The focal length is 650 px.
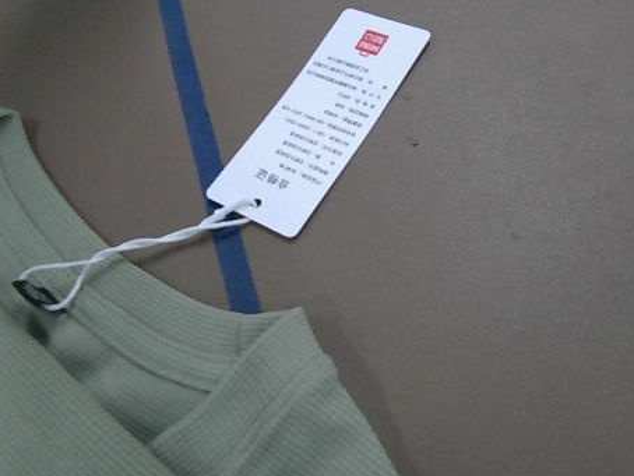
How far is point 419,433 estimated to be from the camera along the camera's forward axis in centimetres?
18.2

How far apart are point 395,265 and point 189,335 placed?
0.07m

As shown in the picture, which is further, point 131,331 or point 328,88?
point 328,88

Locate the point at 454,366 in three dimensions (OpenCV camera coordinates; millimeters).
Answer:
(41, 38, 189)

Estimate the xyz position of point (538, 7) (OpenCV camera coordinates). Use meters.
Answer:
(0.085, -0.088, 0.246)

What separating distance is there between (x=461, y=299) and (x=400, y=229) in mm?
32

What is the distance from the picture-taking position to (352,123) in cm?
24.0

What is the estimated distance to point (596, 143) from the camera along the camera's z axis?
213mm

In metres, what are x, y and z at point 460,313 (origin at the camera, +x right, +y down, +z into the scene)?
(0.044, 0.023, 0.196)

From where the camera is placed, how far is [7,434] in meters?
0.21

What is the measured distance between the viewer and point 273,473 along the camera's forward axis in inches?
7.27

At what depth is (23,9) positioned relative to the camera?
12.44 inches

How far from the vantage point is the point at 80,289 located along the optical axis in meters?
0.23

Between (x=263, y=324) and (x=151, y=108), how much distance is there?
111mm

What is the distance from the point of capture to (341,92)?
0.816 ft

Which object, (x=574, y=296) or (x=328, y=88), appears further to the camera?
(x=328, y=88)

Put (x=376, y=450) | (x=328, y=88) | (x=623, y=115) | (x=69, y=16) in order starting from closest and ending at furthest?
(x=376, y=450) → (x=623, y=115) → (x=328, y=88) → (x=69, y=16)

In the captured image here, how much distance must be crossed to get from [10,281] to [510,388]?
0.593 ft

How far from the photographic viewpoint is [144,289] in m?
0.23

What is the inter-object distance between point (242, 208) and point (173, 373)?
62 millimetres

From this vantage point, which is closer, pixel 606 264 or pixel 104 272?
pixel 606 264

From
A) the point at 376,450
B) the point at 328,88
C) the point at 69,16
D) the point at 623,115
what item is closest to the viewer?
the point at 376,450

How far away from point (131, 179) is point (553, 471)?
0.589 feet
